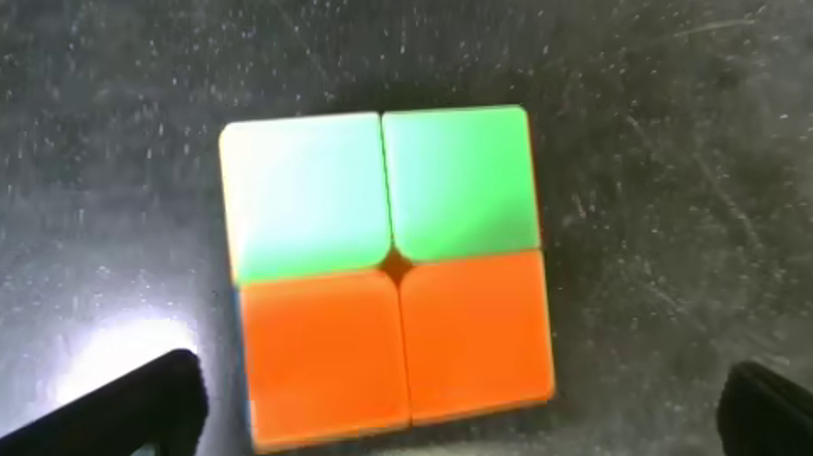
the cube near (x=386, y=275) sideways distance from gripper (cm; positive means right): -1.3
